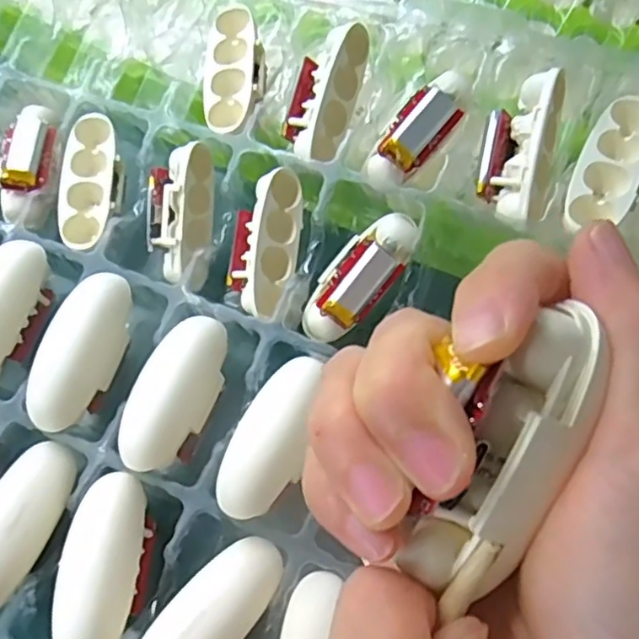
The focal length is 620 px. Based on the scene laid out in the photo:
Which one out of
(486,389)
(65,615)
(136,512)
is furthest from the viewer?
(136,512)

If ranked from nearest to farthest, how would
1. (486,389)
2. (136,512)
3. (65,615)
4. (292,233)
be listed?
(486,389) → (65,615) → (136,512) → (292,233)

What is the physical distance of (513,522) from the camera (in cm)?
11.7

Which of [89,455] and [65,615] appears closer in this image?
[65,615]

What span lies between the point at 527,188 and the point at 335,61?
9.8cm

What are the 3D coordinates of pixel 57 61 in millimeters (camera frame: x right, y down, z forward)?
(-141, -139, 332)

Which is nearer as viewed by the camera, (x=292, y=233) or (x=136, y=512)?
(x=136, y=512)

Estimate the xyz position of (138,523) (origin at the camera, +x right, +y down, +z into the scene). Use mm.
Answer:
(-69, 78, 233)

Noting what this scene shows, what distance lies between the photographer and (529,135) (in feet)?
0.793

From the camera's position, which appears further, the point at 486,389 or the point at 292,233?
the point at 292,233

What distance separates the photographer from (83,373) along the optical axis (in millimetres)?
247

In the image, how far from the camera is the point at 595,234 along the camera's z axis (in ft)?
0.422

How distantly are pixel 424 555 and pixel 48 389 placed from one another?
176 mm

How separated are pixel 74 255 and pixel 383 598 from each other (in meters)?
0.215

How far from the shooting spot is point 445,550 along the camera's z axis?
12.1cm

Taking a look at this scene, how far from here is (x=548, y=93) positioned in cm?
23.8

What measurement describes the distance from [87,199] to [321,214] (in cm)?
11.7

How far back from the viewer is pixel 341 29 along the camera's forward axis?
26.6cm

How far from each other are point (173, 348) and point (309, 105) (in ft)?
0.394

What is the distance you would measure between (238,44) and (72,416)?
0.597ft

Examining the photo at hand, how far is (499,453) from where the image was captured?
0.380ft

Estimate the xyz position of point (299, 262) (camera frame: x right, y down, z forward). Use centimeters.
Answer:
(-0.9, -2.5, 27.2)

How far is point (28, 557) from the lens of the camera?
0.224 metres
